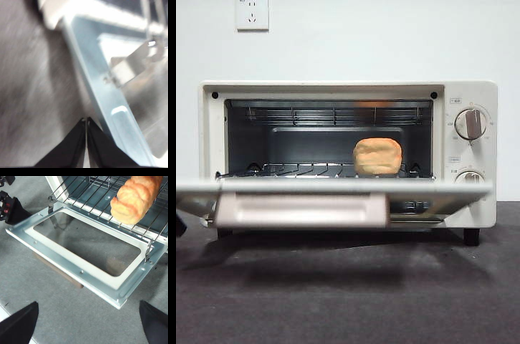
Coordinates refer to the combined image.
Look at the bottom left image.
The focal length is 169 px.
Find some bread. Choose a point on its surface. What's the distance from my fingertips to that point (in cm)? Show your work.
Where the fingertips would meet: at (90, 306), depth ≈ 12.3 cm
Bread: at (134, 196), depth ≈ 27.5 cm
Forward = object depth - fingertip depth = 27.5 - 12.3 = 15.2 cm
Right of the fingertips ≈ 7.3 cm
Down from the fingertips ≈ -14.1 cm
Straight-line distance = √(forward² + right² + down²) = √(15.2² + 7.3² + (-14.1)²) = 22.0 cm
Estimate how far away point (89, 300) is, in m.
0.351
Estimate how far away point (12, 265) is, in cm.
44.2
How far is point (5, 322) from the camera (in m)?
0.090
